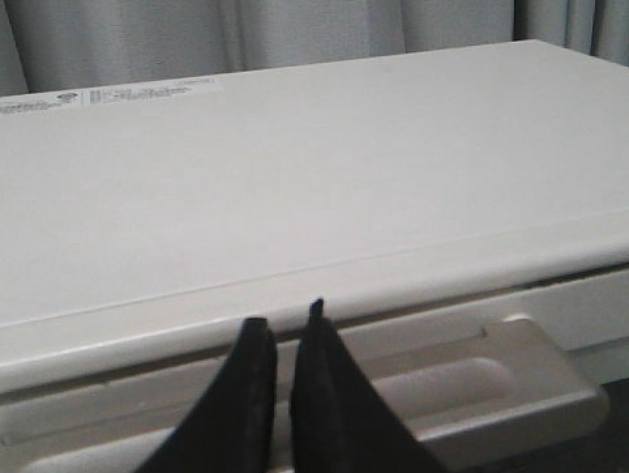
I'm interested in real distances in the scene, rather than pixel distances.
* **Euclidean the point at (65, 272)–the point at (371, 203):** 3.2 in
* **the point at (197, 285) depth:** 5.7 in
* **nearer the camera, the point at (607, 56) or the point at (65, 272):** The point at (65, 272)
* **viewer distance to the point at (268, 250):** 6.2 in
